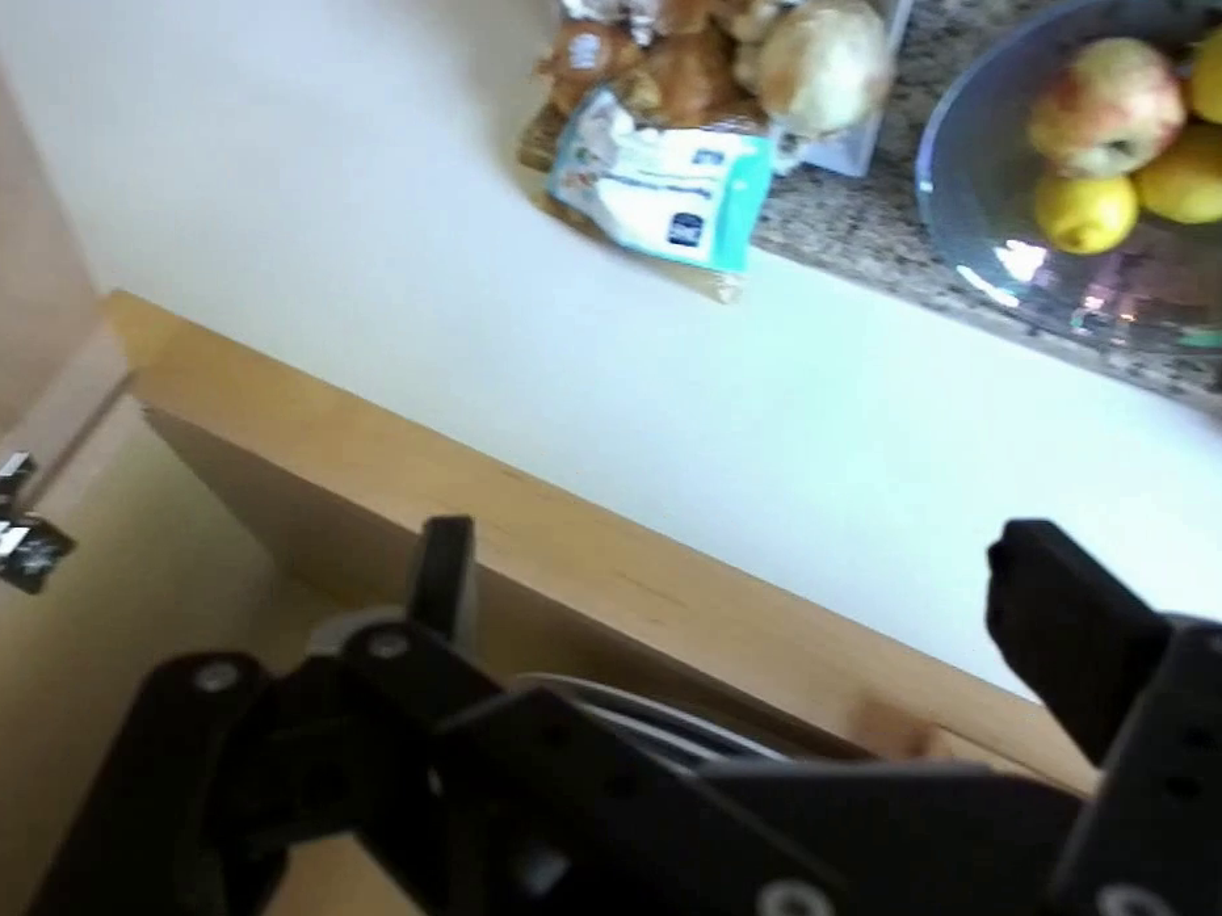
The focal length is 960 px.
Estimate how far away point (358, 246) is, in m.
0.847
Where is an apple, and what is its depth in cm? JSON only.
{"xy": [1109, 113], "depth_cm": 58.3}
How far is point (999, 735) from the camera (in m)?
0.325
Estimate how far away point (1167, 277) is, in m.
0.643
